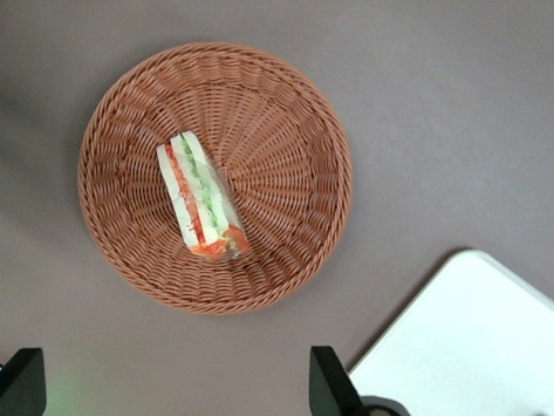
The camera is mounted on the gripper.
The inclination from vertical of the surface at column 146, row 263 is 31 deg.
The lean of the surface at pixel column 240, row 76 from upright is 34 deg.
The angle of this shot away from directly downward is 14 deg.
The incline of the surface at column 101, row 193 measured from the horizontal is 64 deg.
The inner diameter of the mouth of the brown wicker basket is 27.3 centimetres.
